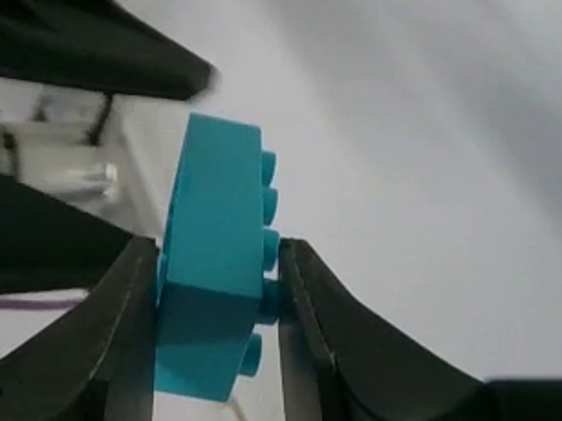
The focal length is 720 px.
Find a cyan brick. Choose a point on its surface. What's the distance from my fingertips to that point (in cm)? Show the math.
Where the fingertips would meet: at (219, 253), depth: about 14.9 cm
Cyan brick: at (211, 180), depth: about 15.8 cm
Ahead = object depth - fingertip depth = 15.8 - 14.9 = 0.9 cm
Right of the fingertips: about -0.2 cm
Down from the fingertips: about -1.5 cm
Straight-line distance = sqrt(ahead^2 + right^2 + down^2) = sqrt(0.9^2 + (-0.2)^2 + (-1.5)^2) = 1.8 cm
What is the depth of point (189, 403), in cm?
50.1
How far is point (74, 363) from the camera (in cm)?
8.4
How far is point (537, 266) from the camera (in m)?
0.307
